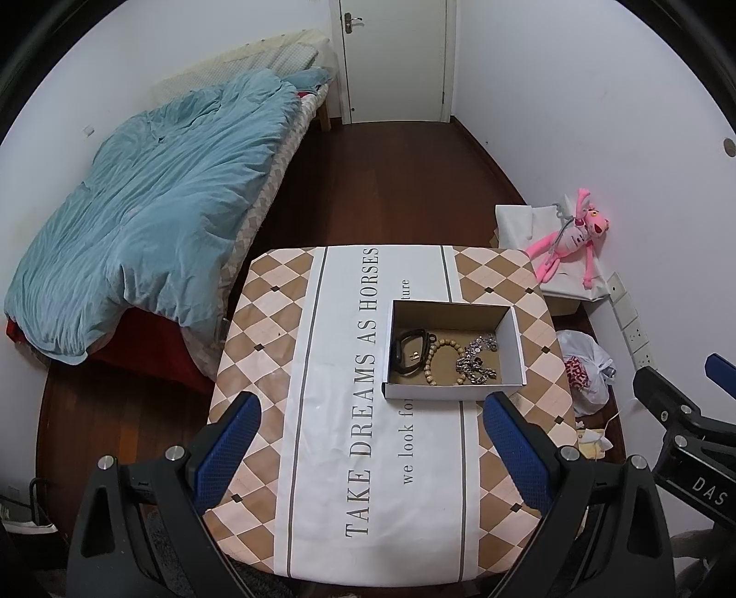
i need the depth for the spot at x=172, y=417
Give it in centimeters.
The distance from the camera to the spot at x=172, y=417 is 78.5 cm.
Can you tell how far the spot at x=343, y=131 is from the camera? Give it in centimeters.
From the viewpoint of this photo, the spot at x=343, y=131 is 192.5 cm away.
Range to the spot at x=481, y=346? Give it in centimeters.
The camera sees the spot at x=481, y=346 at a depth of 40.6 cm.
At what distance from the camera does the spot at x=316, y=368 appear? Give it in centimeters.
The camera is separated from the spot at x=316, y=368 by 40.5 cm.
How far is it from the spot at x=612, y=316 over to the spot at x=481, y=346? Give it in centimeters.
The distance of the spot at x=612, y=316 from the spot at x=481, y=346 is about 68.7 cm.
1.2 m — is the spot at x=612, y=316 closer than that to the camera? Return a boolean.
true
